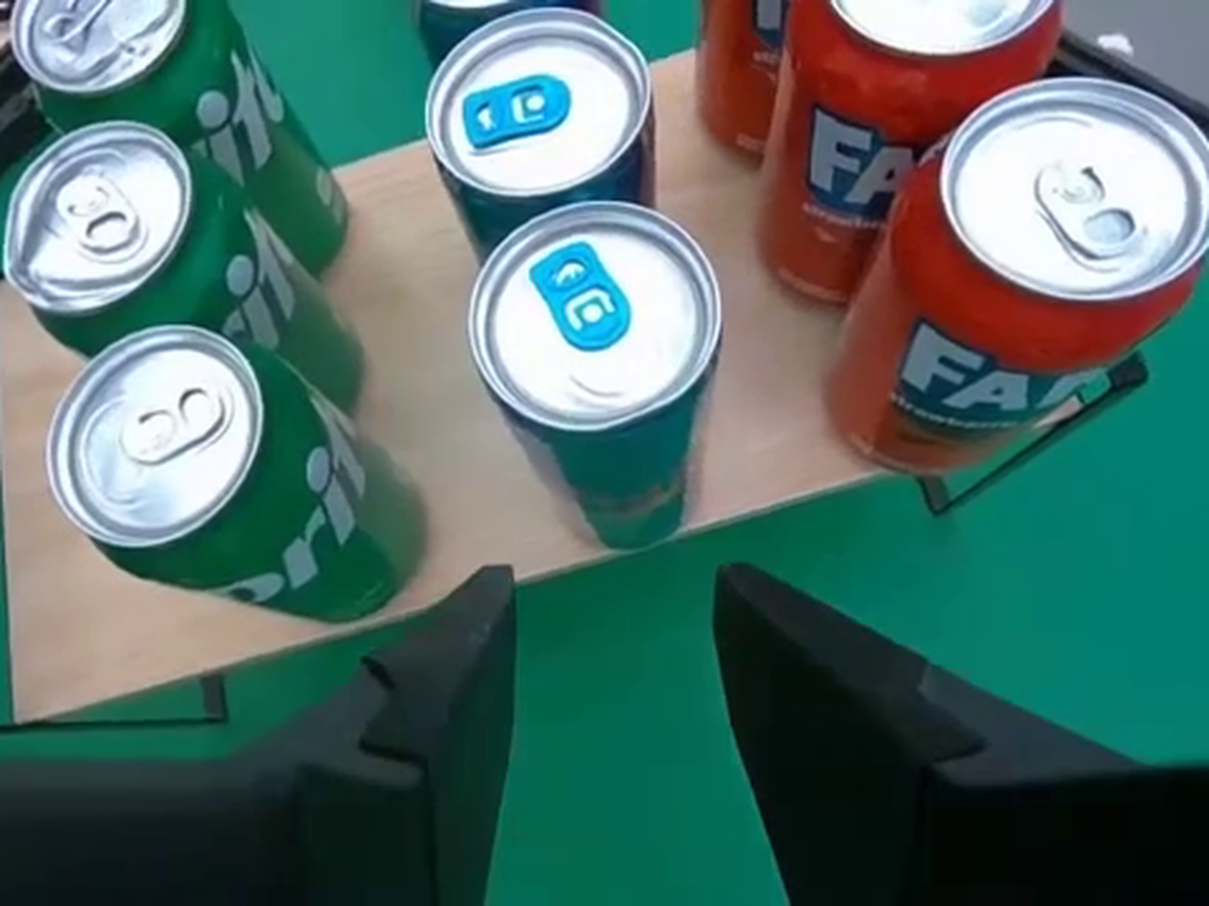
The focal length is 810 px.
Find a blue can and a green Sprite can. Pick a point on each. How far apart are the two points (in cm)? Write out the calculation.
Blue can: at (542, 84), depth ≈ 18.9 cm
Green Sprite can: at (222, 486), depth ≈ 18.5 cm
Gap in the image plane ≈ 11.9 cm
Depth gap = 18.9 − 18.5 = 0.4 cm
Total distance = √(gap in the image plane² + depth gap²) = √(11.9² + 0.4²) = 11.9 cm
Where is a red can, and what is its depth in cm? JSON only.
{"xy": [895, 64], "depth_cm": 19.4}
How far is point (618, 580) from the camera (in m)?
0.435
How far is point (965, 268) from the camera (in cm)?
17.4
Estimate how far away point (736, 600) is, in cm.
9.5
